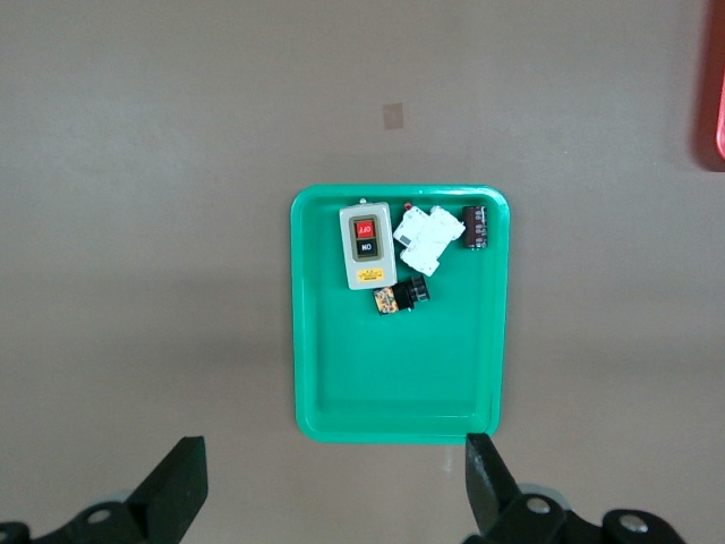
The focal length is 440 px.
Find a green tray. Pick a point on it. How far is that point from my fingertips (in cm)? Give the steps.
Where the fingertips would meet: pixel (338, 443), depth: about 16.4 cm
Green tray: pixel (414, 376), depth: about 58.7 cm
Forward = object depth - fingertip depth = 58.7 - 16.4 = 42.3 cm
Right of the fingertips: about 7.4 cm
Down from the fingertips: about 7.1 cm
Straight-line distance = sqrt(forward^2 + right^2 + down^2) = sqrt(42.3^2 + 7.4^2 + 7.1^2) = 43.5 cm
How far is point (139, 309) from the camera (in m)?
0.58
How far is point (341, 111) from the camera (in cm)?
53.6
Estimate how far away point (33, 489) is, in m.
0.63
